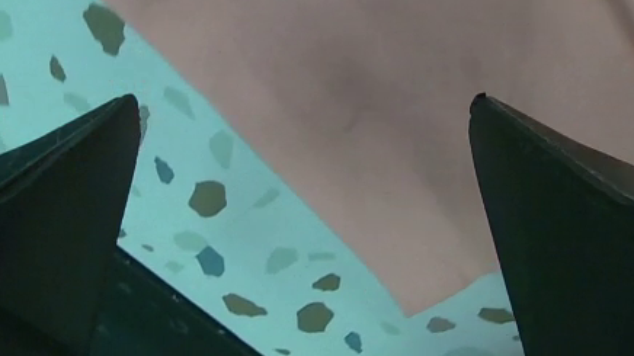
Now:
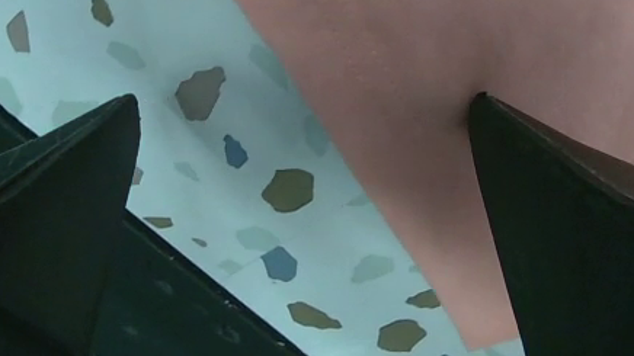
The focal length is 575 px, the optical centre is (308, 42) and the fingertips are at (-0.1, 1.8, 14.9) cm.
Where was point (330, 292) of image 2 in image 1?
[253, 283]
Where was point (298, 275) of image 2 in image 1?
[226, 270]
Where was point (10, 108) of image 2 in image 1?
out of view
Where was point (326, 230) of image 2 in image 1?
[241, 229]
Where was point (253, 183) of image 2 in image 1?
[181, 195]
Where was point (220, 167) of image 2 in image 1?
[155, 184]
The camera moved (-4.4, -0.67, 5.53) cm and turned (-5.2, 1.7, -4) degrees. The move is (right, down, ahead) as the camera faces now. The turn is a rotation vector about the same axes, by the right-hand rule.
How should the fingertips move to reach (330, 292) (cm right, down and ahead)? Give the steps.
Match in image 1: (253, 283)
Lens distortion: small
With the camera's turn undone = (253, 283) rotated by (5.2, -1.7, 4) degrees = (223, 220)
Disparity in x = 223 - 330 = -107 px
Pixels from centre = 223 - 308 = -85 px
Depth = (focal length * move right - pixels from centre * move ahead) / disparity = (575 * (-4.4) - (-85) * 5.53) / (-107) = (-2530 - (-470.05)) / (-107) = -2059.95 / (-107) = 19.3 cm
Right of the camera = (x - centre x) * depth / focal length = (330 - 308) * 19.3 / 575 = 0.7 cm
Down from the camera = (y - centre y) * depth / focal length = (292 - 42) * 19.3 / 575 = 8.4 cm
From the fingertips = (right, down, depth) - fingertips = (0.7, 8.4, 19.3) - (-0.1, 1.8, 14.9) = (0.8, 6.6, 4.4) cm
Is that point where the fingertips would close? no
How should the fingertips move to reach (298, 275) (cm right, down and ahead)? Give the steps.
Match in image 1: (226, 270)
Lens distortion: small
With the camera's turn undone = (226, 270) rotated by (5.2, -1.7, 4) degrees = (198, 206)
Disparity in x = 198 - 298 = -100 px
Pixels from centre = 198 - 308 = -110 px
Depth = (focal length * move right - pixels from centre * move ahead) / disparity = (575 * (-4.4) - (-110) * 5.53) / (-100) = (-2530 - (-608.3)) / (-100) = -1921.7 / (-100) = 19.2 cm
Right of the camera = (x - centre x) * depth / focal length = (298 - 308) * 19.2 / 575 = -0.3 cm
Down from the camera = (y - centre y) * depth / focal length = (275 - 42) * 19.2 / 575 = 7.8 cm
From the fingertips = (right, down, depth) - fingertips = (-0.3, 7.8, 19.2) - (-0.1, 1.8, 14.9) = (-0.2, 6.0, 4.3) cm
Is that point where the fingertips would close? no
